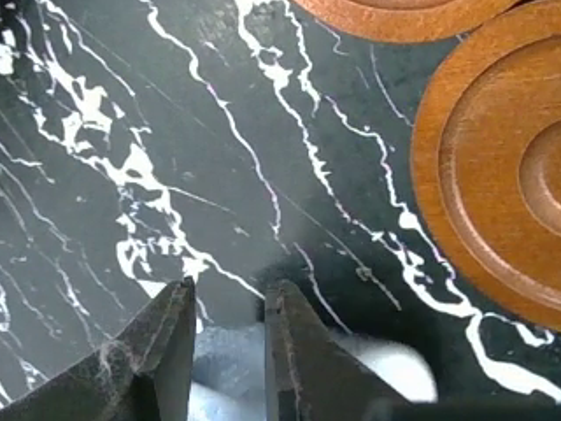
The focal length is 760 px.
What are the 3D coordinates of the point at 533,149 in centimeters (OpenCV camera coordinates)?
(7.5, -1.8, 22.8)

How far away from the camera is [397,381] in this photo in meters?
0.273

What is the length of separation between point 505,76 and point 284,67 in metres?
0.080

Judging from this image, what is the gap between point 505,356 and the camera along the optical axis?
27.6 centimetres

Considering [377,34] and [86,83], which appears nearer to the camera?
[377,34]

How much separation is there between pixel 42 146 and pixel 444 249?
0.199 meters

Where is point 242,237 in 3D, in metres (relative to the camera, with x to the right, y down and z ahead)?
(-0.016, 0.011, 0.317)

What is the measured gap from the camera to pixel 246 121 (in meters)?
0.287

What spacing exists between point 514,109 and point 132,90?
0.514 ft

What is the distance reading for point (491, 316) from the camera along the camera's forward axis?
0.890 feet

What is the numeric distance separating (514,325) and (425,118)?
0.084m

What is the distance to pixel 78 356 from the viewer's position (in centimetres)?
42.6

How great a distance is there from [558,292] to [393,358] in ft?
0.215

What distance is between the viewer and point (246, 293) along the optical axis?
0.330 m

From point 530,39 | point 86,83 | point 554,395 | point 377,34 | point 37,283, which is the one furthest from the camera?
point 37,283

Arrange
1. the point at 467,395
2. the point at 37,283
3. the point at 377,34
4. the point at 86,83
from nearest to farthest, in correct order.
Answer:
the point at 377,34, the point at 467,395, the point at 86,83, the point at 37,283

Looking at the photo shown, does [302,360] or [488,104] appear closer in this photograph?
[302,360]

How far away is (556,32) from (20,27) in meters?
0.225

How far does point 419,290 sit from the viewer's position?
282 millimetres

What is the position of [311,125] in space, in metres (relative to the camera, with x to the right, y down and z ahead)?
(0.011, -0.030, 0.273)

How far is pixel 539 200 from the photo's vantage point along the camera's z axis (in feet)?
0.772

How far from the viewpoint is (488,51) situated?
0.217m

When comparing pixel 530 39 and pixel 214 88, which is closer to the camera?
pixel 530 39
